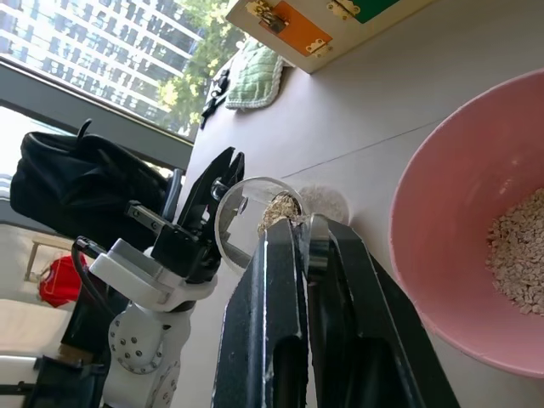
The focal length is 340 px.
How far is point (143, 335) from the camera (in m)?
0.261
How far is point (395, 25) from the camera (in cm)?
32.5
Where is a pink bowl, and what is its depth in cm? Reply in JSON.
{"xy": [480, 161], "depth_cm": 18.0}
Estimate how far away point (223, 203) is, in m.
0.221
